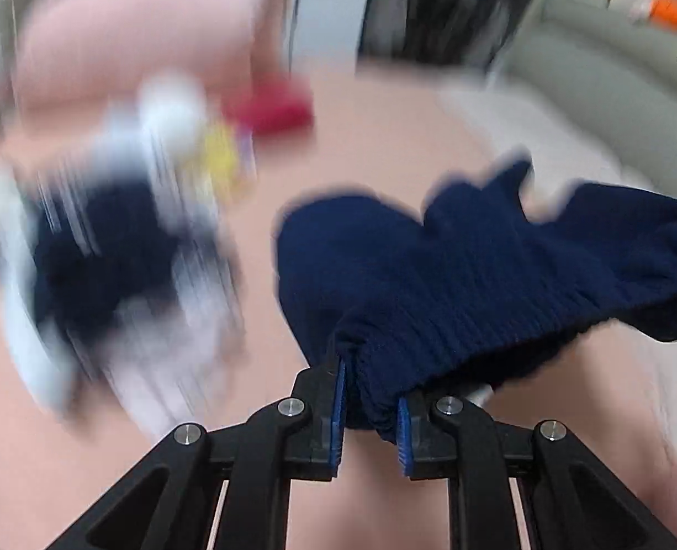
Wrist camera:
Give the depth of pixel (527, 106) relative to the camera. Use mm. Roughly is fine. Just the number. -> 996
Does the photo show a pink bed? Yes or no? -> Yes.
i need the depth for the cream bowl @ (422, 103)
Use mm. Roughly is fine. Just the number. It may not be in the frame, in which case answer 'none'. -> none
